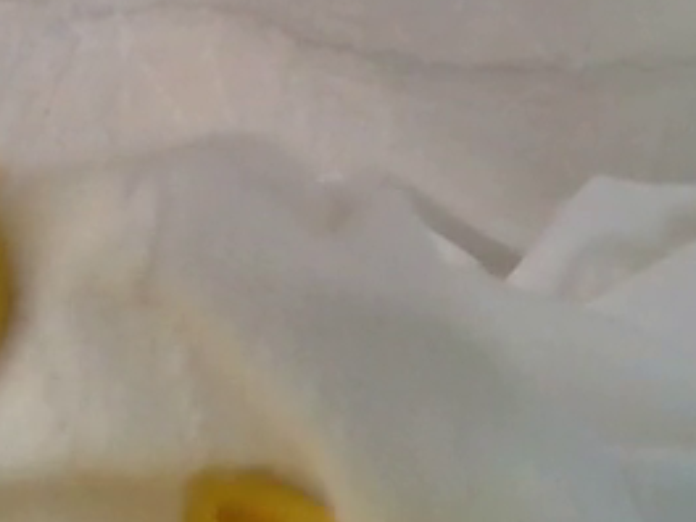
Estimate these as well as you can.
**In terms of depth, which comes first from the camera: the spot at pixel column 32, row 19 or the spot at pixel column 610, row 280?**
It's the spot at pixel column 610, row 280.

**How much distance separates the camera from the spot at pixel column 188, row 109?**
It's about 16.0 inches away.

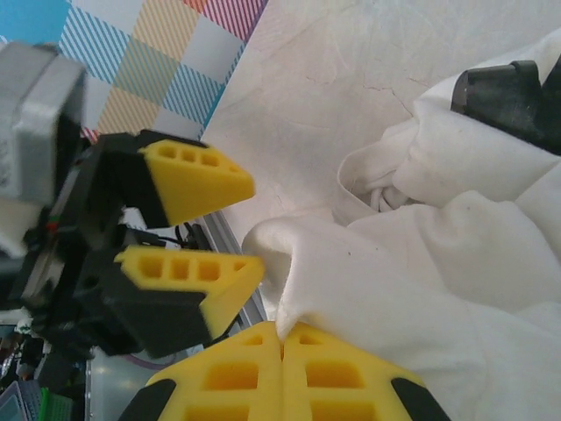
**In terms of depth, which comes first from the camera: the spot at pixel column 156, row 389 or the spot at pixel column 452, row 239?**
It's the spot at pixel column 156, row 389.

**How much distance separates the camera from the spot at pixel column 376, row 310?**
It's about 4.1 inches away.

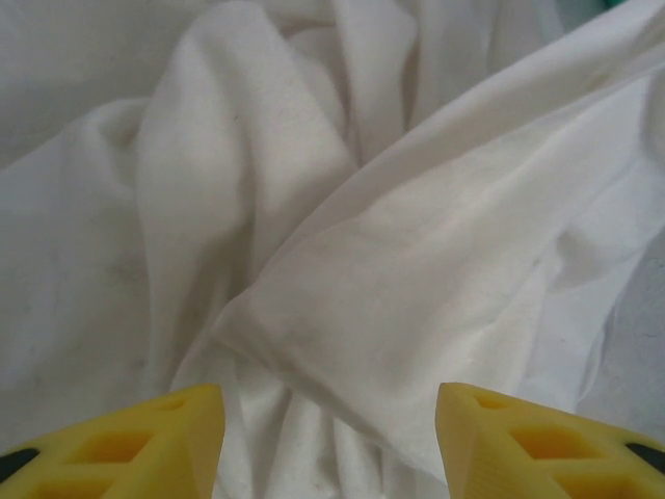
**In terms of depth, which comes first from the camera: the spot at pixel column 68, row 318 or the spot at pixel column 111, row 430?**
It's the spot at pixel column 111, row 430.

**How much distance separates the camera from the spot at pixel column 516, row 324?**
It's about 5.4 inches away.

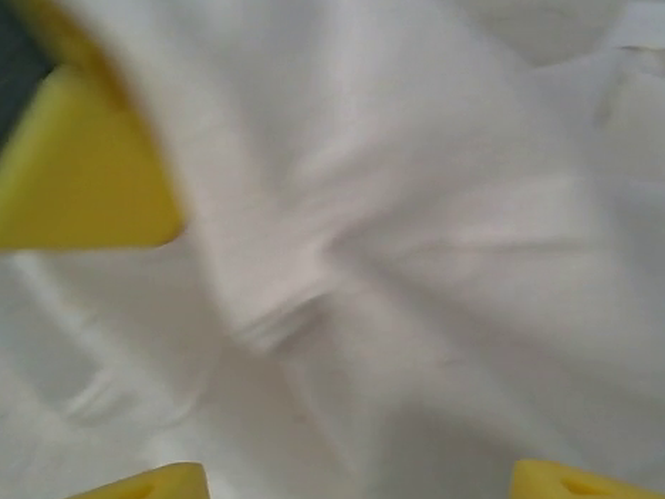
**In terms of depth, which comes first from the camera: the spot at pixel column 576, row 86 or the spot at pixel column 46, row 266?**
It's the spot at pixel column 576, row 86.

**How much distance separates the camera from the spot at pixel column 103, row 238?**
It's about 4.0 inches away.

